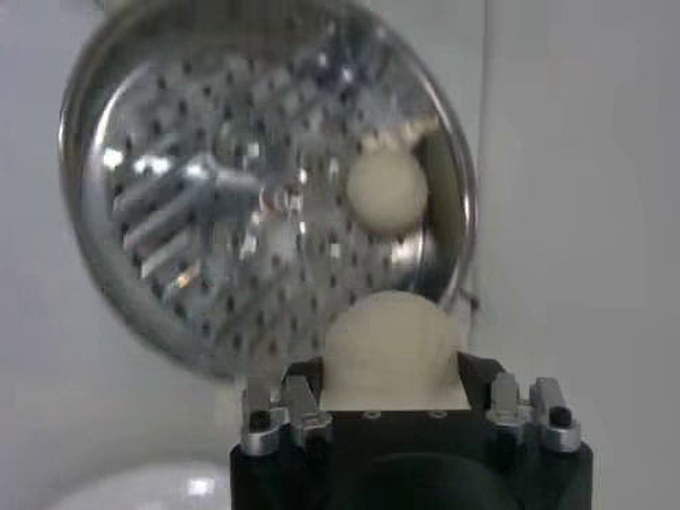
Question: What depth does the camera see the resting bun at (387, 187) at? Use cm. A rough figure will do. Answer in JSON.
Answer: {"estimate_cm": 39}

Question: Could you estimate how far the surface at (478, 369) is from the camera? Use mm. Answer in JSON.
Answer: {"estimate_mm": 206}

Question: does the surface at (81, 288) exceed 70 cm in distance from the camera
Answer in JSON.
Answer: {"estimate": false}

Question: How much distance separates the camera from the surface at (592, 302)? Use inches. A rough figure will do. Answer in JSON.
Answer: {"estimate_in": 18}

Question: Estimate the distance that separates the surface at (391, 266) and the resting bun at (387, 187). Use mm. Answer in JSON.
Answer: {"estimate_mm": 72}

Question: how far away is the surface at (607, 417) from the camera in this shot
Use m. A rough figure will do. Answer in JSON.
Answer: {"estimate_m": 0.42}

